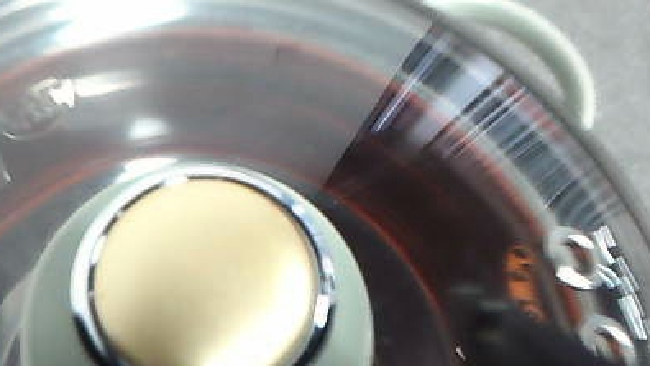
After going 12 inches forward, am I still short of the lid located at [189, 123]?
nope
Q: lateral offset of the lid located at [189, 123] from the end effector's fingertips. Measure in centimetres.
1.2 centimetres left, approximately.
